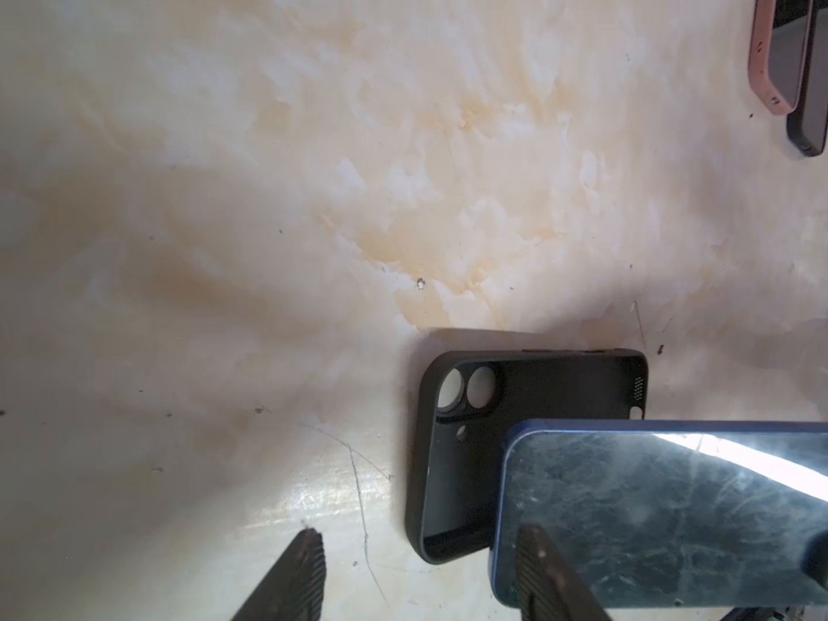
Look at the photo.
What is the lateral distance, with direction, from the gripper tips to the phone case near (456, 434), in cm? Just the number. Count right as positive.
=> 1.7
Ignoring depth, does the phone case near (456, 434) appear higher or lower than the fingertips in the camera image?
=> higher
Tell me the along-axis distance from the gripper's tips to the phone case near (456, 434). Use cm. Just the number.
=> 5.7
